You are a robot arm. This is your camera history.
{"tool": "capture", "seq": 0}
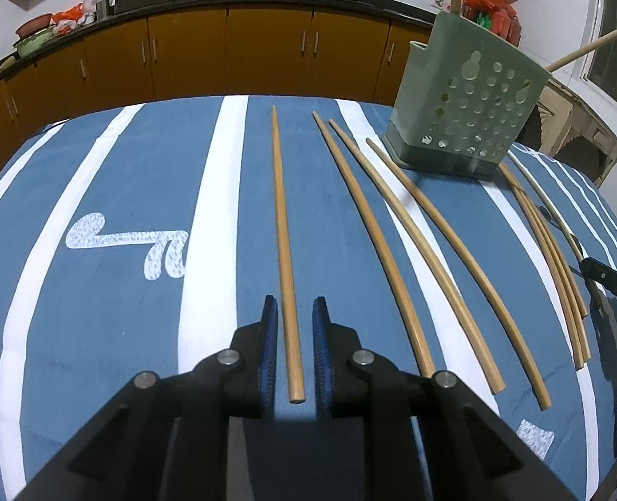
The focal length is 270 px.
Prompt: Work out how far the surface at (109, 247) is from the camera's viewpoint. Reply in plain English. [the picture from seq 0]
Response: 134 millimeters.

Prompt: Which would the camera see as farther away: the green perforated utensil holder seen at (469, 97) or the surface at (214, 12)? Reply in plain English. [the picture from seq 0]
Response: The surface at (214, 12) is the farther one.

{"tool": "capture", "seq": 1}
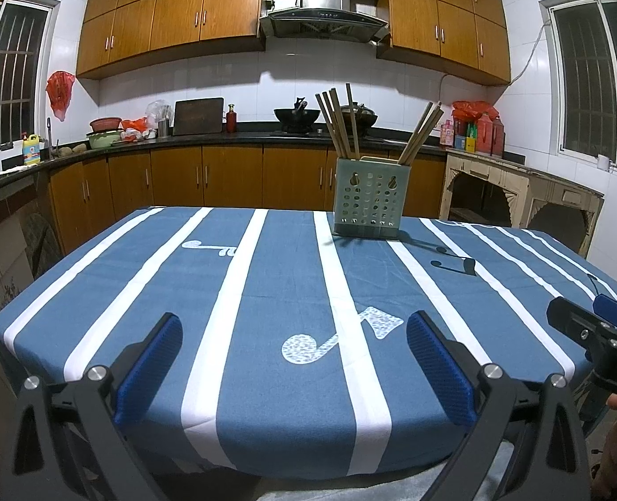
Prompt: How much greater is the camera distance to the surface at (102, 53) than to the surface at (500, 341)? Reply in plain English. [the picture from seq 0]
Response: 617 millimeters, approximately.

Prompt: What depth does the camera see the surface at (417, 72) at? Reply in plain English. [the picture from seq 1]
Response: The depth is 1765 millimeters.

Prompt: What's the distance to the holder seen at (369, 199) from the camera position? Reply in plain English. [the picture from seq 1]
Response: I'd say 470 millimeters.

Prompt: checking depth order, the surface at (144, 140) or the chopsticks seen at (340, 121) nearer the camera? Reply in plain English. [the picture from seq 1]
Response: The chopsticks seen at (340, 121), it seems.

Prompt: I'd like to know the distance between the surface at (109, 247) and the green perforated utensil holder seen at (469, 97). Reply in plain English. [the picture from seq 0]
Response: Around 279 millimeters, point to point.

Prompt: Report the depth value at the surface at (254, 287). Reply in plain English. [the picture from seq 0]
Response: About 135 millimeters from the camera.

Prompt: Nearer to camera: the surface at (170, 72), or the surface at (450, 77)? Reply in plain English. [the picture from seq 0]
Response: The surface at (450, 77).

